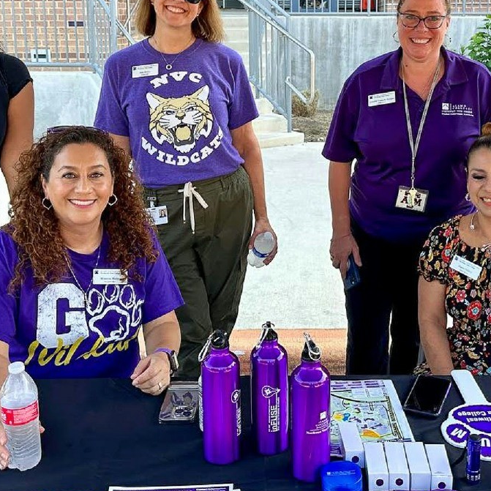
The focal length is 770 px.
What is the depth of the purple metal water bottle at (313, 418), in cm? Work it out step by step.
Edge pixels: (308, 334), (308, 483)
Actual size ≈ 30.8 cm
Size in the image = 483 - 334 = 149 px
Depth = focal length * actual size / size in the image = 770 * 30.8 / 149 = 159.2 cm
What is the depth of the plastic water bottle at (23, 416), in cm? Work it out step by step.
Edge pixels: (15, 361), (27, 470)
Actual size ≈ 23.6 cm
Size in the image = sqrt((27 - 15)^2 + (470 - 361)^2) = 110 px
Depth = focal length * actual size / size in the image = 770 * 23.6 / 110 = 165.2 cm
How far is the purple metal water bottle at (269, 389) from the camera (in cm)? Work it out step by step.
Edge pixels: (270, 322), (269, 455)
Actual size ≈ 29.1 cm
Size in the image = sqrt((270 - 269)^2 + (455 - 322)^2) = 133 px
Depth = focal length * actual size / size in the image = 770 * 29.1 / 133 = 168.5 cm
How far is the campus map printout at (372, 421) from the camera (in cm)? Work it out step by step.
Edge pixels: (330, 438), (414, 438)
Actual size ≈ 20.6 cm
Size in the image = 414 - 330 = 84 px
Depth = focal length * actual size / size in the image = 770 * 20.6 / 84 = 188.8 cm
